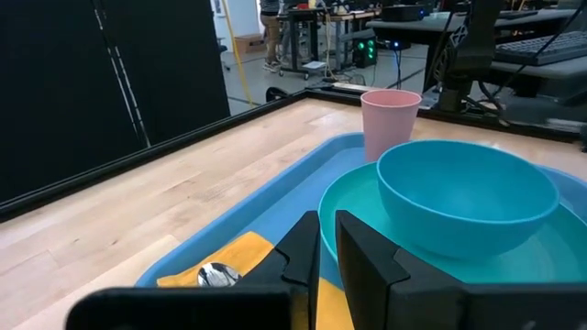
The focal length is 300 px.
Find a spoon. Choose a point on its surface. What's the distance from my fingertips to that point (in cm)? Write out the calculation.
Where the fingertips would meet: pixel (323, 220), depth: about 11.0 cm
Spoon: pixel (216, 275), depth: about 25.8 cm
Ahead = object depth - fingertip depth = 25.8 - 11.0 = 14.8 cm
Right of the fingertips: about -7.9 cm
Down from the fingertips: about 7.4 cm
Straight-line distance = sqrt(ahead^2 + right^2 + down^2) = sqrt(14.8^2 + (-7.9)^2 + 7.4^2) = 18.3 cm
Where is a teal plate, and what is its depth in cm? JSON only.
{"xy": [547, 260], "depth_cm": 26.1}
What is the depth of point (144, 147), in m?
2.36
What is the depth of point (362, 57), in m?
5.65
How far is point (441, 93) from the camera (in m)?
0.64
